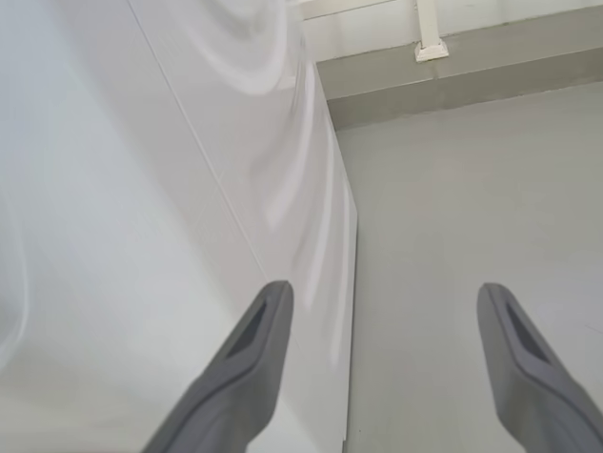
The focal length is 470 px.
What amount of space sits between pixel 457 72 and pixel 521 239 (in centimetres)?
48.8

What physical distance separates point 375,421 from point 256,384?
464 millimetres

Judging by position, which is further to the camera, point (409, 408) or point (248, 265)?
point (409, 408)

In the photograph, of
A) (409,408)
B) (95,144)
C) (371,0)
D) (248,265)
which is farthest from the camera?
(371,0)

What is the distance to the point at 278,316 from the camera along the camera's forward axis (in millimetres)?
97

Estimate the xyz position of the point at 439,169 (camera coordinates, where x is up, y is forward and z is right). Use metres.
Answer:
(0.106, 0.845, 0.253)

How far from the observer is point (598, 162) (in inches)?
28.29

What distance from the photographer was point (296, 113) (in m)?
0.511

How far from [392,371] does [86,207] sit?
1.326ft

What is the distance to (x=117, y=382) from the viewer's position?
34.9 cm

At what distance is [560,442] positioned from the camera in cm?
6.3

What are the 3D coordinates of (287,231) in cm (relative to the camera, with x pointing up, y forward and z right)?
(-0.5, 41.4, -1.2)

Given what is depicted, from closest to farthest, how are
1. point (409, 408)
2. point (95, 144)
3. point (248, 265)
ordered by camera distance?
point (95, 144), point (248, 265), point (409, 408)

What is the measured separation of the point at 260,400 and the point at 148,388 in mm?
299

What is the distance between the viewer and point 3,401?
380 millimetres

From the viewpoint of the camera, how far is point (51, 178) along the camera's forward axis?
0.243 metres

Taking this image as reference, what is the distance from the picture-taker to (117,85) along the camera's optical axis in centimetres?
22.2

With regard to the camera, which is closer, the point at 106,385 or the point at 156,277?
the point at 156,277

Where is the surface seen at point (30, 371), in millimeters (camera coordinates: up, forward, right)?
(-103, 351, -190)

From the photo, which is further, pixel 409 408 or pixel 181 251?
pixel 409 408

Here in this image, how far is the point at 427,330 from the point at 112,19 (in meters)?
0.479

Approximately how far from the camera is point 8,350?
344mm

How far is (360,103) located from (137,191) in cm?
87.5
